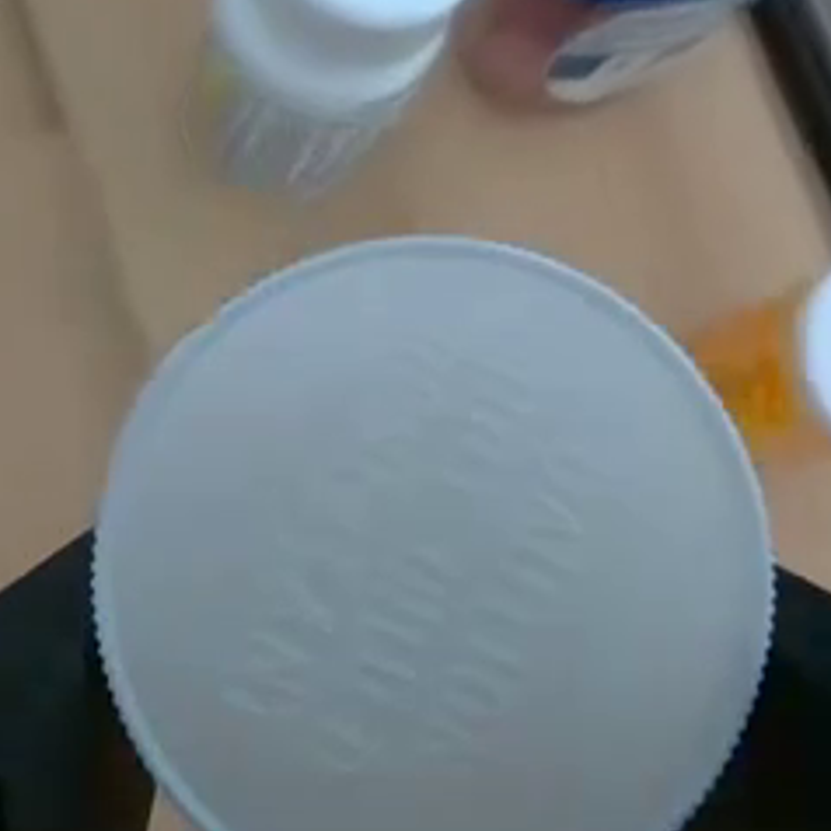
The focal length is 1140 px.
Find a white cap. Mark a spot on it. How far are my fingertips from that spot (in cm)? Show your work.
Where the fingertips would meet: at (403, 539), depth ≈ 10.9 cm
White cap: at (200, 755), depth ≈ 7.2 cm
Ahead = object depth - fingertip depth = 7.2 - 10.9 = -3.7 cm
Right of the fingertips ≈ -1.6 cm
Down from the fingertips ≈ 0.8 cm
Straight-line distance = √(ahead² + right² + down²) = √((-3.7)² + (-1.6)² + 0.8²) = 4.1 cm
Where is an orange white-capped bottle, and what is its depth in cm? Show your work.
Position in the image: (434, 577)
Edge pixels: (92, 584), (773, 584)
Apparent size = 773 - 92 = 681 px
True size ≈ 4.5 cm
Depth = focal length × true size / apparent size = 1140 × 4.5 / 681 = 7.5 cm
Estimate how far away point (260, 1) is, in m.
0.225
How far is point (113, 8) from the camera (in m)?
0.295
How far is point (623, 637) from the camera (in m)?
0.073
